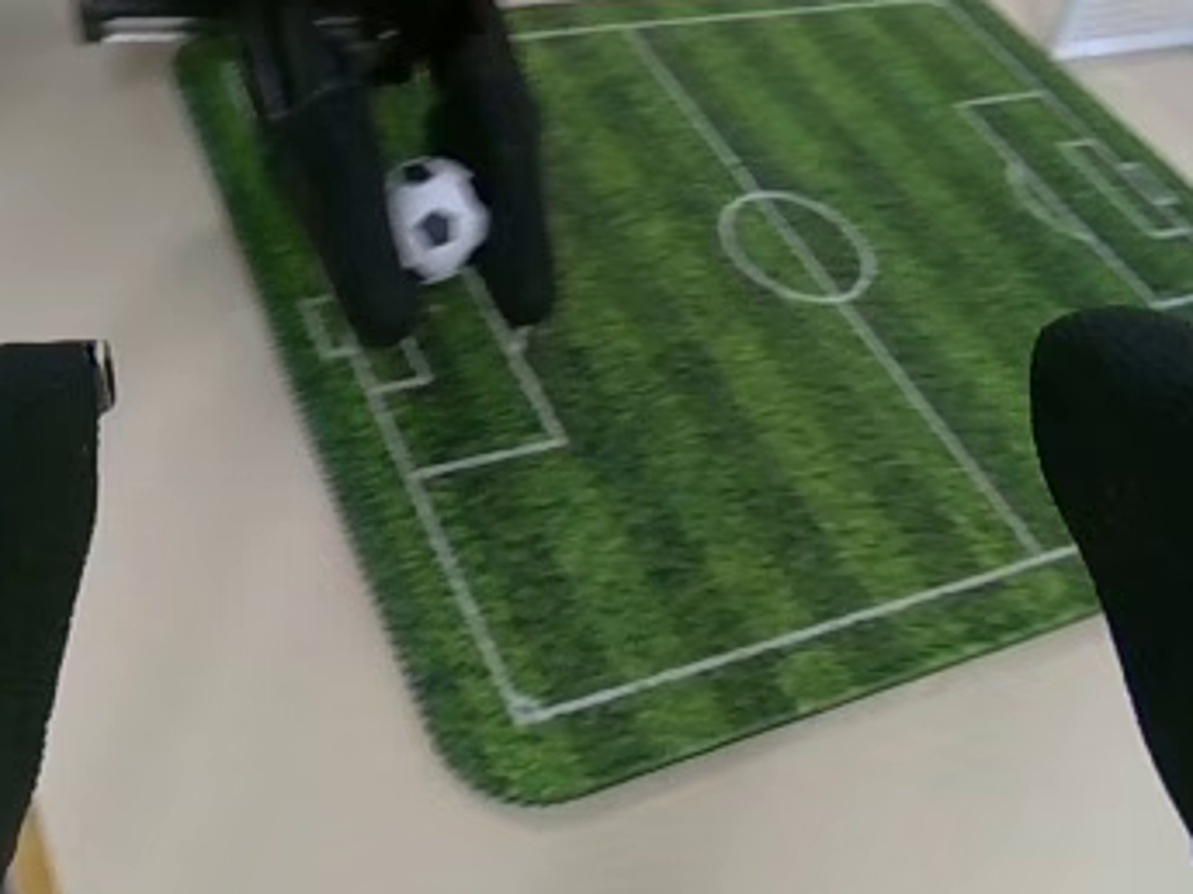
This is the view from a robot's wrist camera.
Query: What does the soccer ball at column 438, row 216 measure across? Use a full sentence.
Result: The true width of the soccer ball at column 438, row 216 is 1.6 cm.
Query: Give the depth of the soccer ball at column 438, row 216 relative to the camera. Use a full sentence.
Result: In camera coordinates, the soccer ball at column 438, row 216 has a depth of 24.9 cm.
